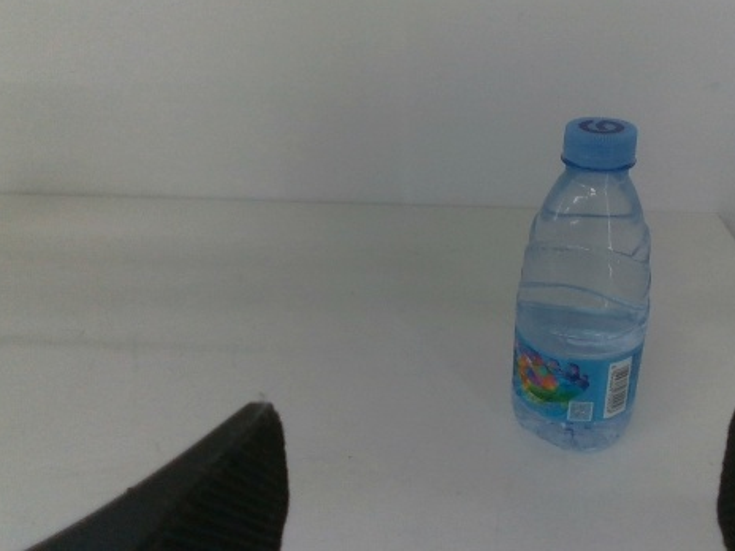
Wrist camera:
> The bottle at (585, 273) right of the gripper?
yes
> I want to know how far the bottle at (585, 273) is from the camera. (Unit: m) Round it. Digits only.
0.33
